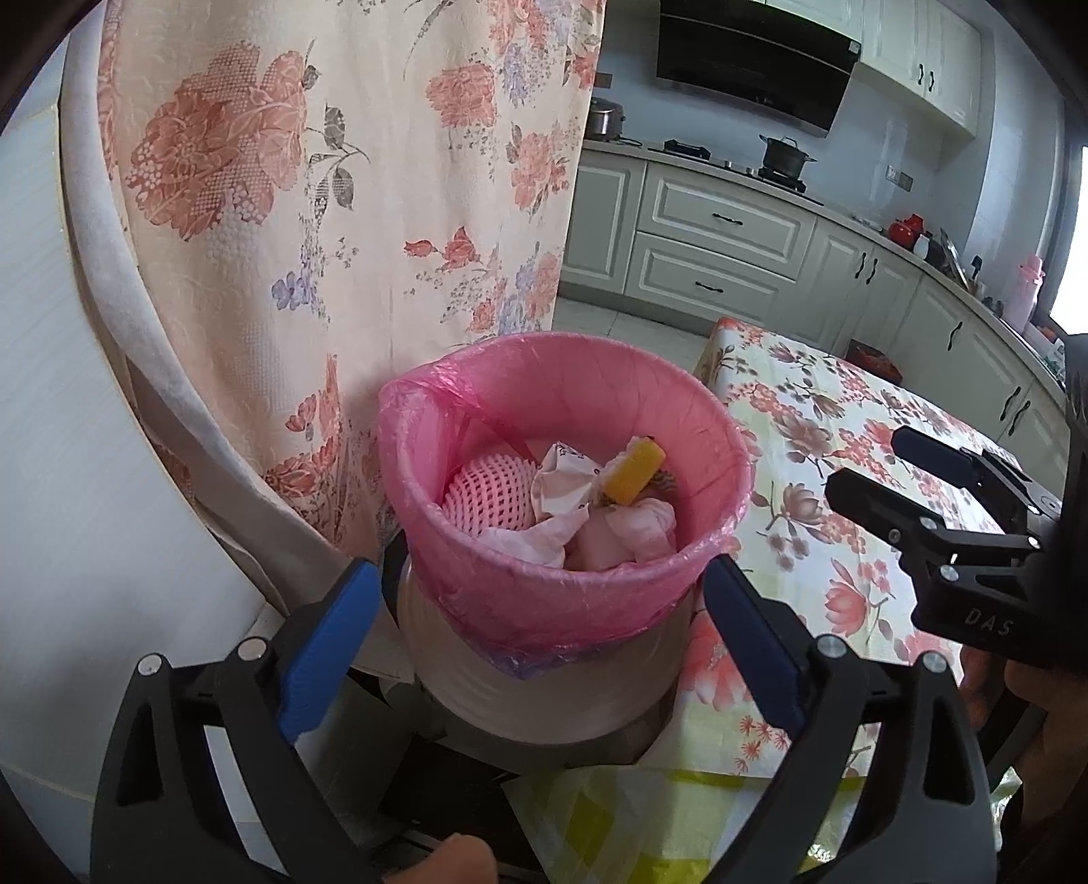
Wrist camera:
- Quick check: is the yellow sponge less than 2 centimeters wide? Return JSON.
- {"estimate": false}
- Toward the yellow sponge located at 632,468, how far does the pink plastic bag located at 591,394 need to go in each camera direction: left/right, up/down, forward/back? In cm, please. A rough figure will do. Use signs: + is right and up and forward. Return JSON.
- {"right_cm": 2, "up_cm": -6, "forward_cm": -7}
